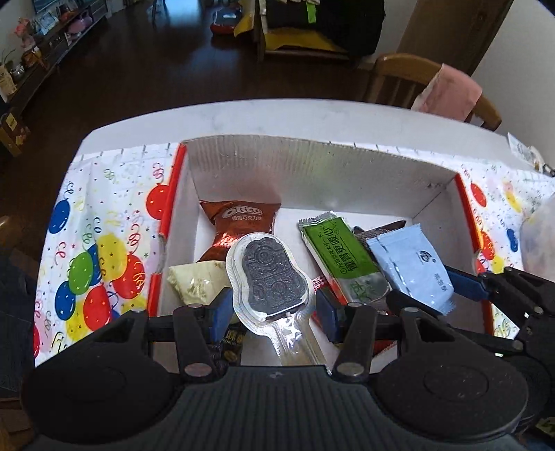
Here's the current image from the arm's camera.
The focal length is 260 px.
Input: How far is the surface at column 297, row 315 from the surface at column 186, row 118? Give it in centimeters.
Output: 34.3 centimeters
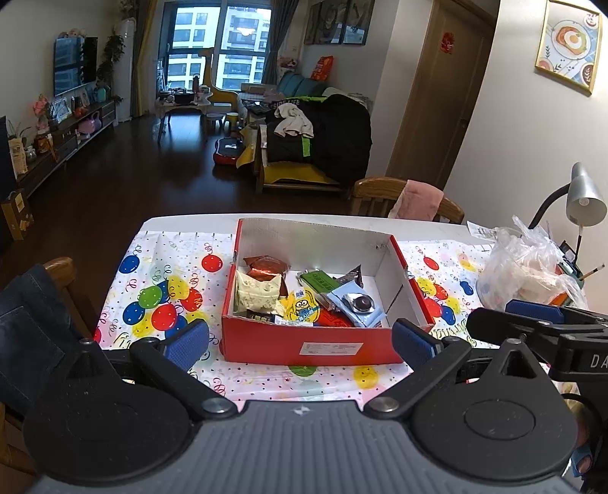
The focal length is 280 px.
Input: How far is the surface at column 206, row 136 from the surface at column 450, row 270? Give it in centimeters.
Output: 340.6 centimeters
